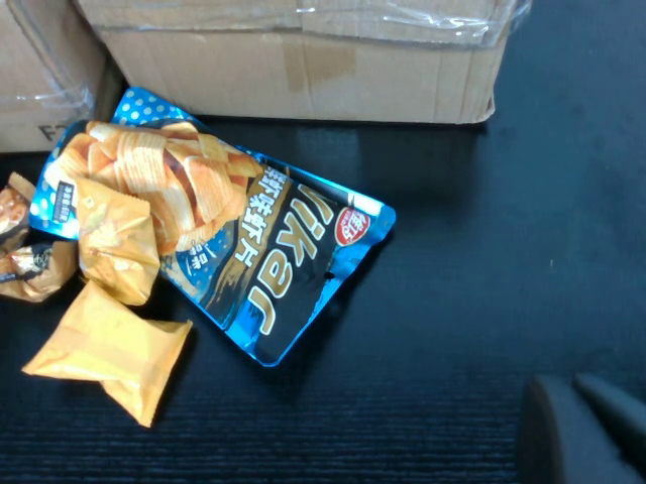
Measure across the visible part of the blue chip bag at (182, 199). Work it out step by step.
Real span ≈ 22.7 cm
Opposite edges: (67, 130), (335, 291)
Apparent span = √((335 - 67)² + (291 - 130)²) = 313 px
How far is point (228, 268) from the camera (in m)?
0.400
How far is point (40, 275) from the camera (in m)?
0.420
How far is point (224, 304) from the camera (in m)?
0.391
